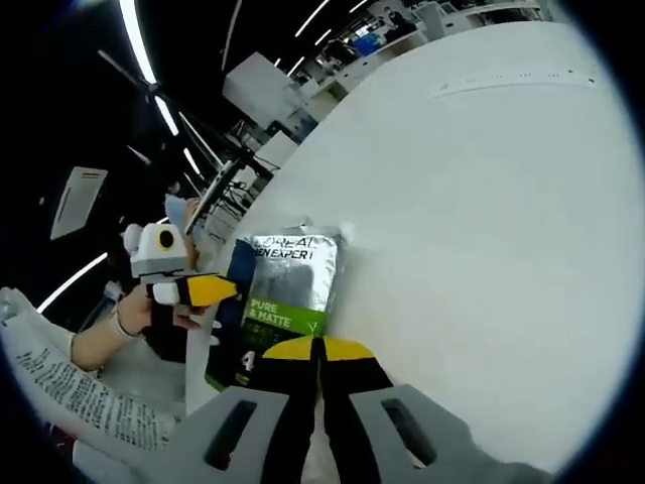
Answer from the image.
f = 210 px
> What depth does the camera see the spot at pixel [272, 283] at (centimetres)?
16.2
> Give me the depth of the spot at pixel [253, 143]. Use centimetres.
441.2
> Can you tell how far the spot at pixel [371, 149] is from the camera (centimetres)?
24.1
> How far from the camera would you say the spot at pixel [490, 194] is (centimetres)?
9.5
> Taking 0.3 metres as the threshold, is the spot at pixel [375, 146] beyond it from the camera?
No.
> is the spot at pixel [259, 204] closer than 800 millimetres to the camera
Yes.
